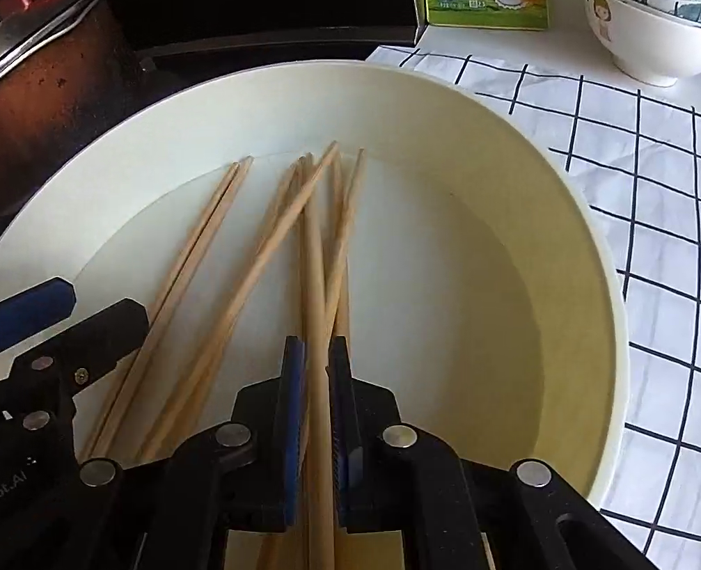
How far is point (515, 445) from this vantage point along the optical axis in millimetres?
140

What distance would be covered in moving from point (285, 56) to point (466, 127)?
0.297m

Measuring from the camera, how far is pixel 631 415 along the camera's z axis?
15.5cm

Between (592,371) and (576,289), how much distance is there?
0.030 m

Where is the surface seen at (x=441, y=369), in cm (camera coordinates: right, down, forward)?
(3.6, 3.3, 16.2)

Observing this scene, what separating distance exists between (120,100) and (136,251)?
0.356 ft

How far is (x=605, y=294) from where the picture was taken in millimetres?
106

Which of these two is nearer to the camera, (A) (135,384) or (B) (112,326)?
(B) (112,326)

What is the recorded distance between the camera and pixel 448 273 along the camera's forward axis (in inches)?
7.23

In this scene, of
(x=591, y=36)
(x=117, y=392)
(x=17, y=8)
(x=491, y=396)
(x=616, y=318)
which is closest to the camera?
(x=616, y=318)

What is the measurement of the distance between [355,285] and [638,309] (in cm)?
14.4

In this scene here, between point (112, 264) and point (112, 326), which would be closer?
point (112, 326)

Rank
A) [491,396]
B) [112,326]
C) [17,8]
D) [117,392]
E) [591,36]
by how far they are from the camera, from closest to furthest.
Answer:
[112,326]
[491,396]
[117,392]
[17,8]
[591,36]

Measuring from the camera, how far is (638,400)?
157 mm

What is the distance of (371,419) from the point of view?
90mm

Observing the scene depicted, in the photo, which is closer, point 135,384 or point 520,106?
point 135,384

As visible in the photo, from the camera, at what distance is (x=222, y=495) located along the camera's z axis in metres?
0.067

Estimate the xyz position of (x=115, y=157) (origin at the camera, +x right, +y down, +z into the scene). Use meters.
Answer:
(-0.141, -0.076, 0.221)

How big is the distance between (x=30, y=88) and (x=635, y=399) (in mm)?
356

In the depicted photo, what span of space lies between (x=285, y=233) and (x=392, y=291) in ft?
0.212

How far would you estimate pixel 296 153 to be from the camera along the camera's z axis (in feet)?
0.794

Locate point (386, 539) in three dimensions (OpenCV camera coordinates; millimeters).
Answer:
(14, 88, 129)

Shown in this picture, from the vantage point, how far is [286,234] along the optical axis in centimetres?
21.2
